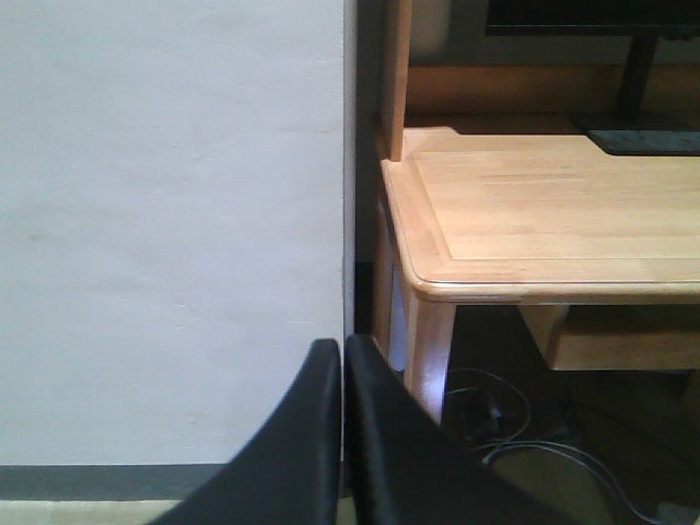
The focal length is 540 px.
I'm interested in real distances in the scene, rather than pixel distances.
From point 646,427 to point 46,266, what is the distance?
1.300 metres

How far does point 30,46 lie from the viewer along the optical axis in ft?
2.150

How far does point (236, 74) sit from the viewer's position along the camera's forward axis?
678 millimetres

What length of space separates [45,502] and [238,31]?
93.7 centimetres

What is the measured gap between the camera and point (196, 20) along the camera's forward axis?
0.645m

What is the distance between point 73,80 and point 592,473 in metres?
1.217

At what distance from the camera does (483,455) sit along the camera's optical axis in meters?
1.198

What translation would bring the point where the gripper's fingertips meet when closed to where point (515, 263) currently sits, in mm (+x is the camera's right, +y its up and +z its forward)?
(171, 8, 403)

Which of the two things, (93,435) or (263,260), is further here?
(93,435)

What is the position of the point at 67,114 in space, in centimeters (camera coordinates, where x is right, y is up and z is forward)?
(-34.5, 16.1, 69.9)

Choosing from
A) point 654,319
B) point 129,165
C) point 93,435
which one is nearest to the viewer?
point 654,319

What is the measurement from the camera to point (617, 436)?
49.06 inches

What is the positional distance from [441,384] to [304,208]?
0.320 meters

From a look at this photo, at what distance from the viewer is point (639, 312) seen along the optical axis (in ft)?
1.738

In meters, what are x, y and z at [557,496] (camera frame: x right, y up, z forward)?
(0.450, -0.525, 1.124)

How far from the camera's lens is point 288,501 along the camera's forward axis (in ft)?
0.204

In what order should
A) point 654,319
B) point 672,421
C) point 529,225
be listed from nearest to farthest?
point 654,319
point 529,225
point 672,421

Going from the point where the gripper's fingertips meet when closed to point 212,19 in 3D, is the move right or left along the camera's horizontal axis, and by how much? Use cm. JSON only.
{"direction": "left", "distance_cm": 14.7}

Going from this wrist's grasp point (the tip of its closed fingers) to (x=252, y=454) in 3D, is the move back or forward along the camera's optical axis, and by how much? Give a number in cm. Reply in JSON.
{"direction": "back", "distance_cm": 4.6}

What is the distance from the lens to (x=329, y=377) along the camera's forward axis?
0.318 ft

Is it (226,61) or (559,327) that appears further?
(226,61)

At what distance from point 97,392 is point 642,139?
3.131 ft

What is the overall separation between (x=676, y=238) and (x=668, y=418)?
0.948 metres

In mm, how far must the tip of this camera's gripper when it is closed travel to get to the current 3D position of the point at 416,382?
481

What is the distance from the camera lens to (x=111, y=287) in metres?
0.833

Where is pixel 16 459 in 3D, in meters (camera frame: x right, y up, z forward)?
(-0.592, -0.407, 1.011)

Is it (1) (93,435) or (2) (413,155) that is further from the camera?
(1) (93,435)
